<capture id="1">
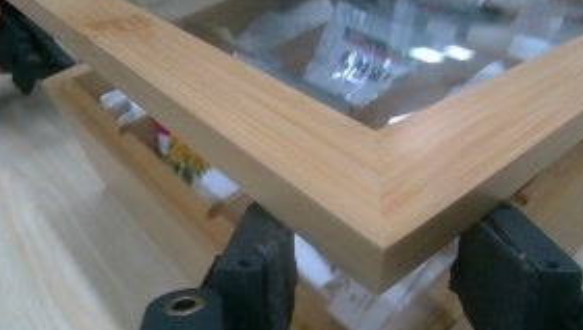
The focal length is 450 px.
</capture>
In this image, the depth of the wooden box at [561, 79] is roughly twelve centimetres.
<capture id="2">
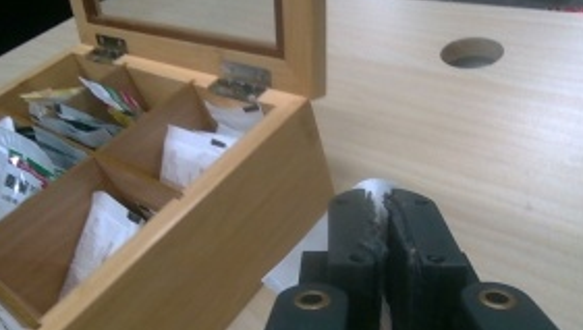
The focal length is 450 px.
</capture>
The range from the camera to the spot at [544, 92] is thirty centimetres.
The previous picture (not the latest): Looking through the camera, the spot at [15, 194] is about thirty centimetres away.
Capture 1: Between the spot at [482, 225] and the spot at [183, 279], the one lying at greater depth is the spot at [183, 279].
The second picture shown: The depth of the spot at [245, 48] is twenty-five centimetres.
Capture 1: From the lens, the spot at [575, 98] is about ten centimetres away.
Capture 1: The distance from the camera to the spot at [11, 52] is thirty-two centimetres.
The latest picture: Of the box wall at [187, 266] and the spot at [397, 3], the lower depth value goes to the box wall at [187, 266].
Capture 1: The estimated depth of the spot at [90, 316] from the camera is twenty-two centimetres.
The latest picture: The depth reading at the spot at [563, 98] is twenty-nine centimetres.
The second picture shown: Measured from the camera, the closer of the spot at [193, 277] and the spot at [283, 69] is the spot at [193, 277].
